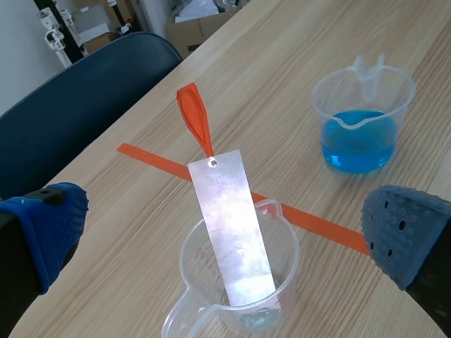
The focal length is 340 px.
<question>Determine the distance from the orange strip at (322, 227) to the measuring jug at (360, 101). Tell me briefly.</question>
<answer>Close to 6.3 inches.</answer>
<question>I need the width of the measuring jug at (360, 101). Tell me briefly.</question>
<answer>Around 3.6 inches, I'd say.</answer>
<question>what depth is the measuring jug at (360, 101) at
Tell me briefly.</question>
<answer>Looks like 15.5 inches.</answer>
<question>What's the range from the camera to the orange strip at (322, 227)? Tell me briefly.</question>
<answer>Looks like 14.0 inches.</answer>
